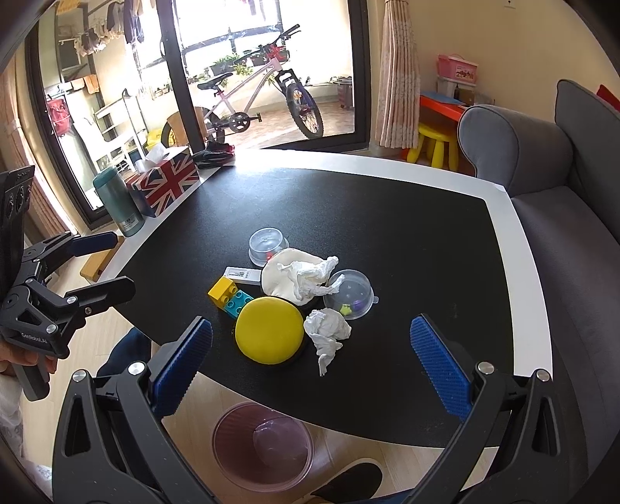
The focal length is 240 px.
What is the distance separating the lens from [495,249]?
303 millimetres

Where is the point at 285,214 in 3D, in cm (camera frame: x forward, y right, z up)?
(40.4, -4.1, 6.3)

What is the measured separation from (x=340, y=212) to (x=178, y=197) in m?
0.388

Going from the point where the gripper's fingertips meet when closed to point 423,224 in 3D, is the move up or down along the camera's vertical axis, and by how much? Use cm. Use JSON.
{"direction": "up", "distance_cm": 8.0}

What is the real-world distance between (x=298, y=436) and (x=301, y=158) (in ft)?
2.337

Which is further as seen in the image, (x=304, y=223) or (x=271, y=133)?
(x=271, y=133)

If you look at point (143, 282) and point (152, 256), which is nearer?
point (143, 282)

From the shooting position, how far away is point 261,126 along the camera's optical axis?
5.131 feet

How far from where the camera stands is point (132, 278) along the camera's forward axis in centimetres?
33.8

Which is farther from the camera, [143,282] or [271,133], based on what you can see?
[271,133]

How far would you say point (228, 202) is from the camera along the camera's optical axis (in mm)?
453

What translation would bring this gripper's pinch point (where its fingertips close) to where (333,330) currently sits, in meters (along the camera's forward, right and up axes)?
(0.102, 0.023, -0.044)

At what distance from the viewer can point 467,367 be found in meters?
0.065

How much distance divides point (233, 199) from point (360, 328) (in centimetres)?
35.0

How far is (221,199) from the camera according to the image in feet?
1.527

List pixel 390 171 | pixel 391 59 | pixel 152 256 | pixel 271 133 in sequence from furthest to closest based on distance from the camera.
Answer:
pixel 271 133, pixel 391 59, pixel 390 171, pixel 152 256

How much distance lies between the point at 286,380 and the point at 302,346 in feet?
0.138

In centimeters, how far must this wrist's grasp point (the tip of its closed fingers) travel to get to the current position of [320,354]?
10.8

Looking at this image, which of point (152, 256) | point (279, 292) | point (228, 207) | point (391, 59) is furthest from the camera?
point (391, 59)

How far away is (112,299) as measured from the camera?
0.113m

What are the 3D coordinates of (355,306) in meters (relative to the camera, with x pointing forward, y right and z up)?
(0.260, 0.051, -0.062)

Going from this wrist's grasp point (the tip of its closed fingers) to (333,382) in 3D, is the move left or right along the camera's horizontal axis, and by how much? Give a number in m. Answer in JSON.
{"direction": "right", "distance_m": 0.023}

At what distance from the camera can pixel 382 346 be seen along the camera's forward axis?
234 millimetres

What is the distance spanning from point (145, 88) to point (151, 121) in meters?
0.468

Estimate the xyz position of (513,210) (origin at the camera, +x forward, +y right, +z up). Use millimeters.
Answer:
(361, 431, 87)

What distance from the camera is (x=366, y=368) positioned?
220mm

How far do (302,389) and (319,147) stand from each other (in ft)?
5.123
